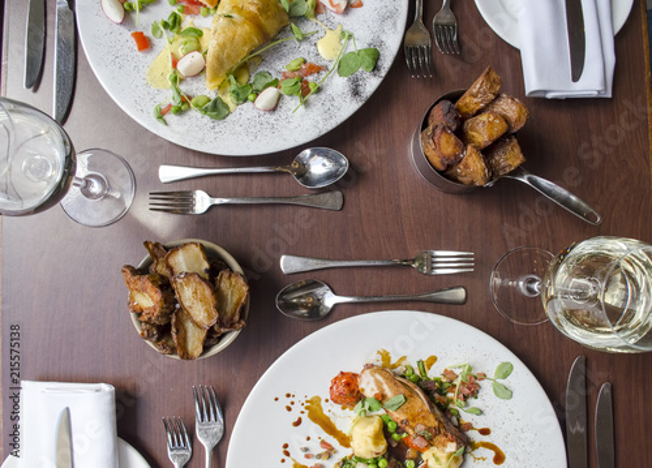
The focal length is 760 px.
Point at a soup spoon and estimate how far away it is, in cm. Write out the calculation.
Location: (300, 168)
Edge pixels: (159, 174), (347, 166)
Size in pixels = sqrt((347 - 159)^2 + (174 - 166)^2) = 188 px
Actual size ≈ 17.8 cm
Depth = focal length * actual size / size in pixels = 760 * 17.8 / 188 = 72.0 cm
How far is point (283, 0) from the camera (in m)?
0.70
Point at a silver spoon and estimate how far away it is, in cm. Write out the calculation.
Location: (326, 299)
Edge pixels: (277, 301), (466, 295)
Size in pixels = sqrt((466 - 277)^2 + (301 - 295)^2) = 189 px
Actual size ≈ 17.9 cm
Depth = focal length * actual size / size in pixels = 760 * 17.9 / 189 = 72.0 cm
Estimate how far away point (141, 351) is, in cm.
71.7
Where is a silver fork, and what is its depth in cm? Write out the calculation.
Location: (417, 262)
Edge pixels: (281, 263), (472, 261)
Size in pixels = sqrt((472 - 281)^2 + (263 - 261)^2) = 191 px
Actual size ≈ 18.3 cm
Depth = focal length * actual size / size in pixels = 760 * 18.3 / 191 = 72.8 cm
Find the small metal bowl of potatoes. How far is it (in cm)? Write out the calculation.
Location: (481, 145)
Edge pixels: (425, 112), (600, 217)
Size in pixels = sqrt((600 - 425)^2 + (217 - 112)^2) = 204 px
Actual size ≈ 18.1 cm
Depth = focal length * actual size / size in pixels = 760 * 18.1 / 204 = 67.4 cm
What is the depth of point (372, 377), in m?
0.69
